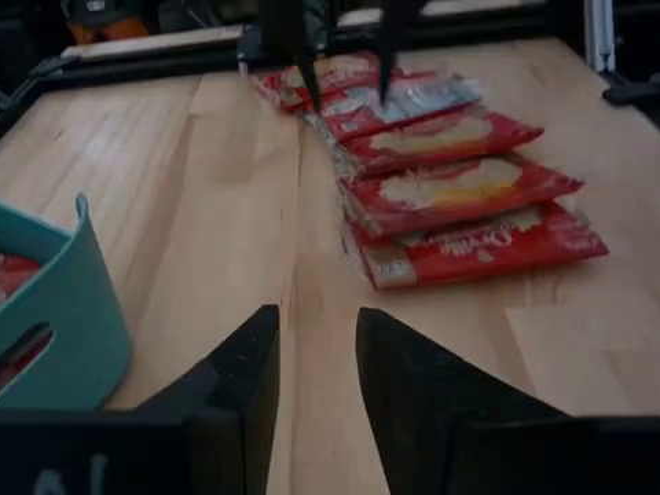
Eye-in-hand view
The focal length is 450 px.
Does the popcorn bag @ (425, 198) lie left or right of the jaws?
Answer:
right
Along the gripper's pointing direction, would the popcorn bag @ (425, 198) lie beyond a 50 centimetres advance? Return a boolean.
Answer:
false
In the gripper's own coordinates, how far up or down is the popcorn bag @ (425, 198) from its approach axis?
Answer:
2.0 centimetres down
